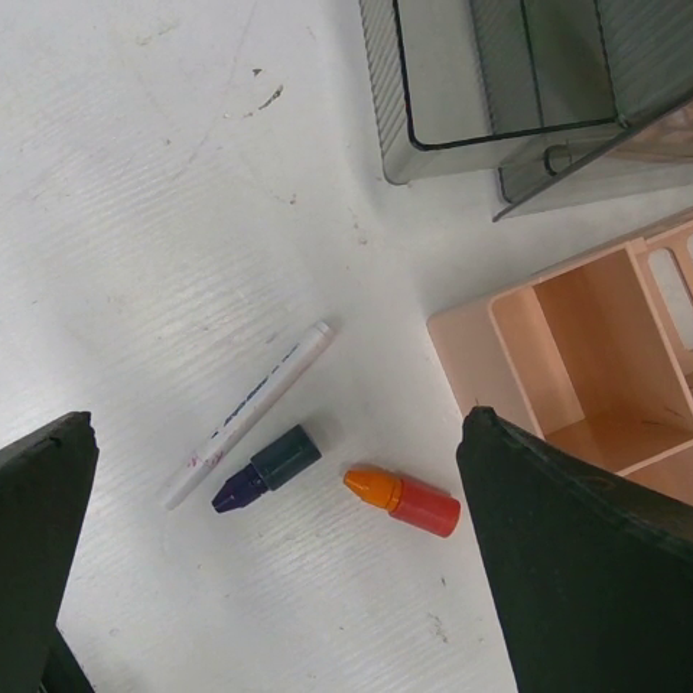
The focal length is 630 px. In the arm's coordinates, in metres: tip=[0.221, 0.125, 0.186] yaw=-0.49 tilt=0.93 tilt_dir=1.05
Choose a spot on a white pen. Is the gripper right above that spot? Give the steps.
White pen: pixel (266, 393)
Spot straight below the gripper: (266, 404)
Offset right in the image ≈ 0.000 m
Offset up in the image ≈ 0.006 m
Image right, in the arm's axes = (cos(yaw), sin(yaw)) = (cos(-0.49), sin(-0.49)) = (0.882, -0.471)
Image up, in the arm's axes = (-sin(yaw), cos(yaw)) = (0.471, 0.882)
Move = offset right × image right + offset up × image up = 0.000 × (0.882, -0.471) + 0.006 × (0.471, 0.882) = (0.003, 0.005) m
Goal = tip + move = (0.221, 0.125) + (0.003, 0.005) = (0.224, 0.130) m
Length of the move = √(0.003² + 0.005²) = 0.006 m
Lined up (within 0.02 m)? 0.006 < 0.02, so yes
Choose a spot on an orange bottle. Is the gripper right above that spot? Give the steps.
Orange bottle: pixel (415, 501)
Spot straight below the gripper: (266, 404)
Offset right in the image ≈ 0.074 m
Offset up in the image ≈ -0.047 m
Image right, in the arm's axes = (cos(yaw), sin(yaw)) = (cos(-0.49), sin(-0.49)) = (0.882, -0.471)
Image up, in the arm's axes = (-sin(yaw), cos(yaw)) = (0.471, 0.882)
Move = offset right × image right + offset up × image up = 0.074 × (0.882, -0.471) + (-0.047) × (0.471, 0.882) = (0.043, -0.076) m
Goal = tip + move = (0.221, 0.125) + (0.043, -0.076) = (0.264, 0.049) m
Length of the move = √(0.043² + (-0.076)²) = 0.087 m
Lined up (within 0.02 m)? 0.087 ≥ 0.02, so no
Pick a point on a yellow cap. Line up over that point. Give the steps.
Yellow cap: pixel (373, 484)
Spot straight below the gripper: (266, 404)
Offset right in the image ≈ 0.053 m
Offset up in the image ≈ -0.038 m
Image right, in the arm's axes = (cos(yaw), sin(yaw)) = (cos(-0.49), sin(-0.49)) = (0.882, -0.471)
Image up, in the arm's axes = (-sin(yaw), cos(yaw)) = (0.471, 0.882)
Move = offset right × image right + offset up × image up = 0.053 × (0.882, -0.471) + (-0.038) × (0.471, 0.882) = (0.029, -0.058) m
Goal = tip + move = (0.221, 0.125) + (0.029, -0.058) = (0.250, 0.067) m
Length of the move = √(0.029² + (-0.058)²) = 0.065 m
Lined up before the move (within 0.02 m)? 0.065 ≥ 0.02, so no
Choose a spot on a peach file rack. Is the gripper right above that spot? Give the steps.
Peach file rack: pixel (635, 335)
Spot straight below the gripper: (266, 404)
Offset right in the image ≈ 0.155 m
Offset up in the image ≈ 0.032 m
Image right, in the arm's axes = (cos(yaw), sin(yaw)) = (cos(-0.49), sin(-0.49)) = (0.882, -0.471)
Image up, in the arm's axes = (-sin(yaw), cos(yaw)) = (0.471, 0.882)
Move = offset right × image right + offset up × image up = 0.155 × (0.882, -0.471) + 0.032 × (0.471, 0.882) = (0.152, -0.045) m
Goal = tip + move = (0.221, 0.125) + (0.152, -0.045) = (0.373, 0.080) m
Length of the move = √(0.152² + (-0.045)²) = 0.159 m
Lined up (within 0.02 m)? 0.159 ≥ 0.02, so no
